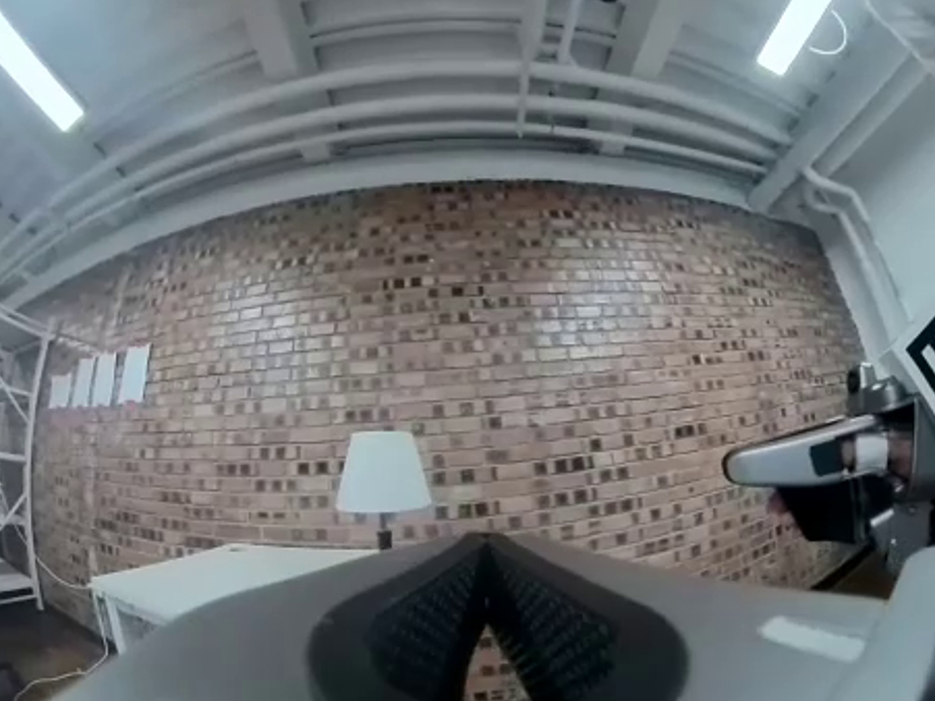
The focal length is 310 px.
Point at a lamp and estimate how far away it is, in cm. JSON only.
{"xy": [384, 480], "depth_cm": 61.8}
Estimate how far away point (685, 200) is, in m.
1.544
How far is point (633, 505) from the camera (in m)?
1.079
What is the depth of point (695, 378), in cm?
123.2
